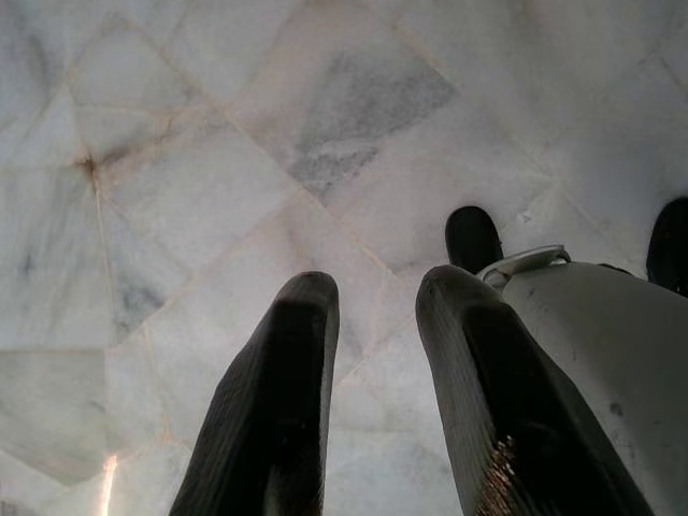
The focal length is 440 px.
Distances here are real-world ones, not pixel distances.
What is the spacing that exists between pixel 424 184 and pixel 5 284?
783mm

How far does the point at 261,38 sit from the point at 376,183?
284mm

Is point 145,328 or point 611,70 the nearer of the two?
point 611,70

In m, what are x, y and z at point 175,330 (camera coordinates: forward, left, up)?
(0.744, 0.292, -0.122)

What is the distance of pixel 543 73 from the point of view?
1.958 ft

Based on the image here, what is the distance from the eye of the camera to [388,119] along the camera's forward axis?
0.639 meters

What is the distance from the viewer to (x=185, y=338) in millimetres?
742

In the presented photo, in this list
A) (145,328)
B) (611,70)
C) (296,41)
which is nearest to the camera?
(611,70)

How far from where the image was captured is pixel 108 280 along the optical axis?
2.497ft

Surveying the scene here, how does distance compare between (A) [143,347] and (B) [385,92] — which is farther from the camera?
(A) [143,347]

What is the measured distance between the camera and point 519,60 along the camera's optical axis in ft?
1.970

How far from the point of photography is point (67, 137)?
2.446 feet

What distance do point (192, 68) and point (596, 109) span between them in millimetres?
599

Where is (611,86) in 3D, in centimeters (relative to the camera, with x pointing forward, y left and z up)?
(58.4, -35.6, 23.3)

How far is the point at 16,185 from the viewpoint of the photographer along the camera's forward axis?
2.553ft

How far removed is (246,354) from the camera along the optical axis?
7.2 centimetres

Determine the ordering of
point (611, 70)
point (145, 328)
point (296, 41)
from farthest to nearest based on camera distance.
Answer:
point (145, 328) → point (296, 41) → point (611, 70)

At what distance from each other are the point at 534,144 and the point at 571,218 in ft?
0.381

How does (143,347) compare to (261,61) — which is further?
(143,347)

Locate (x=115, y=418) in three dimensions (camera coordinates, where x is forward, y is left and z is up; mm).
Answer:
(796, 424, -293)

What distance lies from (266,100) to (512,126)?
366 mm

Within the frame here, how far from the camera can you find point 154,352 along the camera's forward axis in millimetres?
759

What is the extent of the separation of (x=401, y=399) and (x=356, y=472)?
148 millimetres
